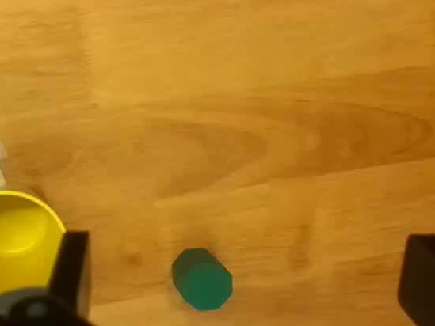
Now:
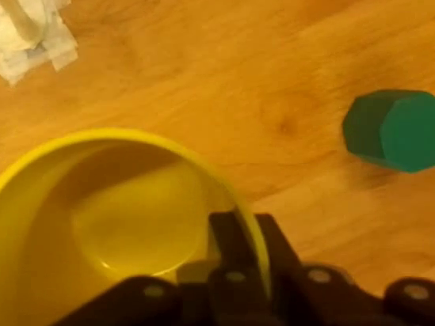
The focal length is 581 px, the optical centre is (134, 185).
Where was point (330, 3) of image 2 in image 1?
[177, 188]
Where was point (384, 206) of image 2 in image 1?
[193, 323]
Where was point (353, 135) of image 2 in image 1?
[175, 275]
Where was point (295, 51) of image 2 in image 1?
[148, 213]
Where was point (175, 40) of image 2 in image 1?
[71, 192]
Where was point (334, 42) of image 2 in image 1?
[176, 212]
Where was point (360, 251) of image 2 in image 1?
out of view
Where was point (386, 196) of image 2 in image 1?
[195, 316]
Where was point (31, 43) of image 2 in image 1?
out of view
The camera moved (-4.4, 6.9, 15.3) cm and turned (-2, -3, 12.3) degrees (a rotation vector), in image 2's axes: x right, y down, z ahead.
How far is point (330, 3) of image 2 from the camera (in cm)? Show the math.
Match in image 1: (177, 188)
Lens distortion: small
Corrected for the turn = (177, 188) rotated by (2, 3, -12.3) degrees = (205, 155)
Parallax in y = 155 − 3 = 152 px
Pixels from centre = 155 − 185 = -30 px
Depth = (focal length × move down − pixels from centre × move ahead) ÷ parallax = (581 × 6.9 − (-30) × 15.3) ÷ 152 = (4008.9 − (-459)) ÷ 152 = 4467.9 ÷ 152 = 29.4 cm
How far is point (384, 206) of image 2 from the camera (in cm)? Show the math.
Match in image 1: (193, 323)
Lens distortion: small
Corrected for the turn = (193, 323) rotated by (2, 3, -12.3) degrees = (249, 284)
Parallax in x = 249 − 384 = -135 px
Pixels from centre = 249 − 134 = 115 px
Depth = (focal length × move right − pixels from centre × move ahead) ÷ parallax = (581 × (-4.4) − 115 × 15.3) ÷ (-135) = (-2556.4 − 1759.5) ÷ (-135) = -4315.9 ÷ (-135) = 32.0 cm
